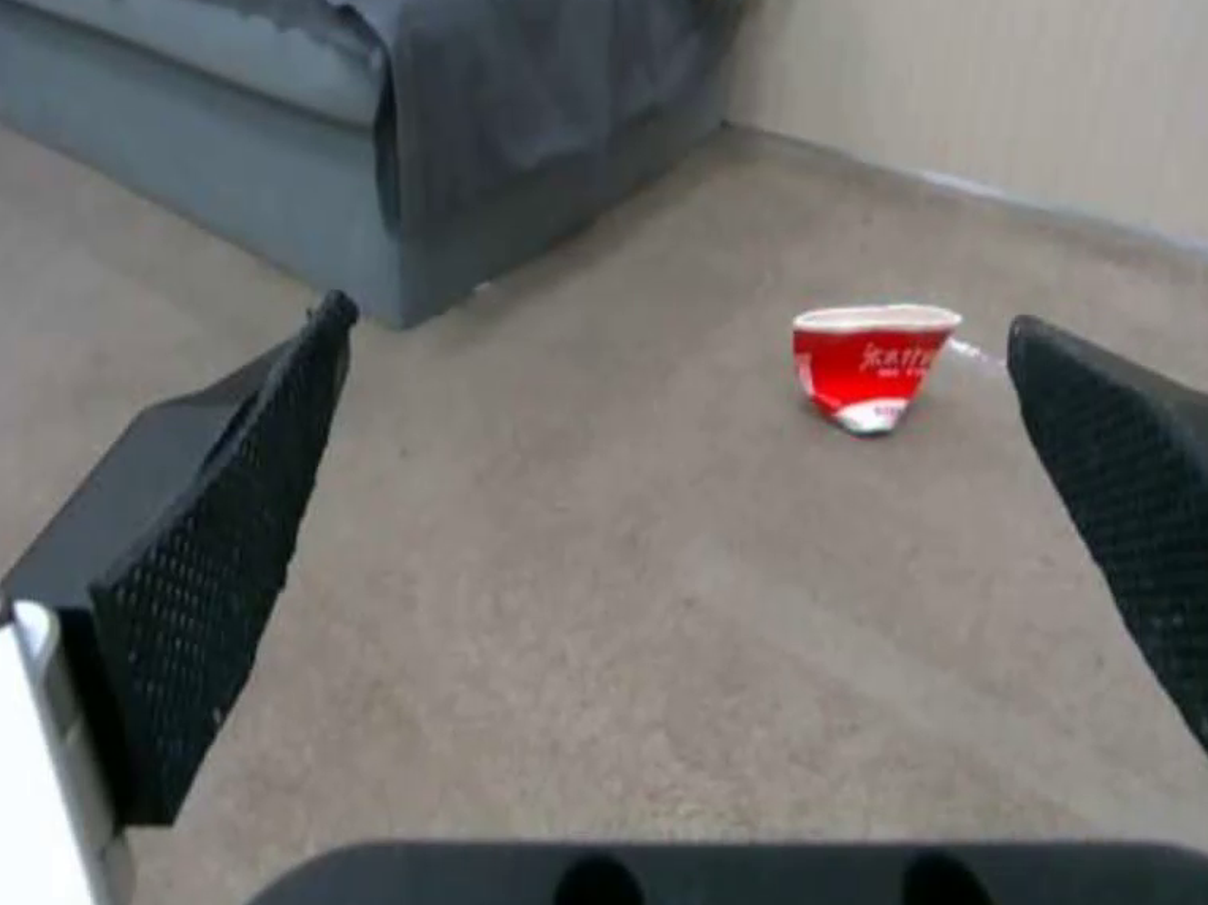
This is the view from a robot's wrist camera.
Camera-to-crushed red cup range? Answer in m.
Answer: 0.720 m.
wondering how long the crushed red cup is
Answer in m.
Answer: 0.131 m.
